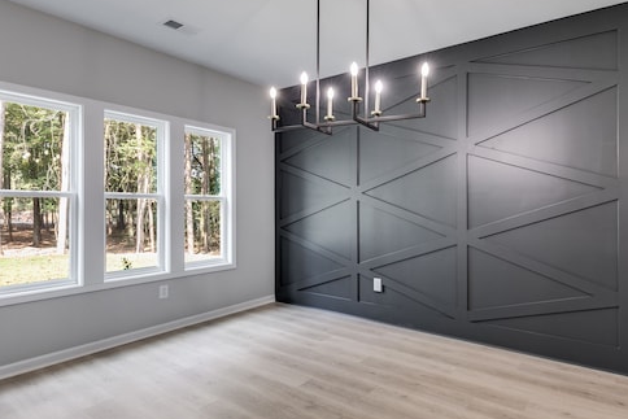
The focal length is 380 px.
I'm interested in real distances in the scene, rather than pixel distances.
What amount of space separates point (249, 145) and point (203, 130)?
0.65m

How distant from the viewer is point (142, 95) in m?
3.86

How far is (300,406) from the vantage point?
250 cm

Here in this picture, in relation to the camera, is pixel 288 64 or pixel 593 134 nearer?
pixel 593 134

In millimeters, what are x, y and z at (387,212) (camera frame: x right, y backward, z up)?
(825, -4144, -24)

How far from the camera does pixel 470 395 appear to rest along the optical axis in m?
2.58

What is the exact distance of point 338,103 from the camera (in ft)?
15.0

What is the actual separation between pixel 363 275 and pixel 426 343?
105cm

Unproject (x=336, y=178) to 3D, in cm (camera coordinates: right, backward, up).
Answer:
(29, -460, 39)

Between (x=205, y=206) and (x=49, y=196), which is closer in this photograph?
(x=49, y=196)

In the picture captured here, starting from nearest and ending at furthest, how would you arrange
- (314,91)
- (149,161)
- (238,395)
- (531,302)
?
(238,395), (531,302), (149,161), (314,91)

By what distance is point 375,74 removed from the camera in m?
4.24

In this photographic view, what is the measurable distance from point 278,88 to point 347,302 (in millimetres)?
2934

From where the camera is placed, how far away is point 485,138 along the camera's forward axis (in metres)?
3.44

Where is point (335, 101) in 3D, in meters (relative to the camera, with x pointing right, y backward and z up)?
(0.28, -4.58, 1.33)

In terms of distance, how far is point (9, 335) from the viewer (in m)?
3.09

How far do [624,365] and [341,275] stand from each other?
275cm

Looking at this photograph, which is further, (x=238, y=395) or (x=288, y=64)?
(x=288, y=64)

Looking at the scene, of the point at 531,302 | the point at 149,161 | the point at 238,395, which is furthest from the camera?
the point at 149,161

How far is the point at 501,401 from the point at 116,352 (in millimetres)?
3157

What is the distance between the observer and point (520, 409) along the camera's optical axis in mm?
2369

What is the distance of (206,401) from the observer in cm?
261

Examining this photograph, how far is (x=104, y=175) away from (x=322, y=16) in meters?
2.45
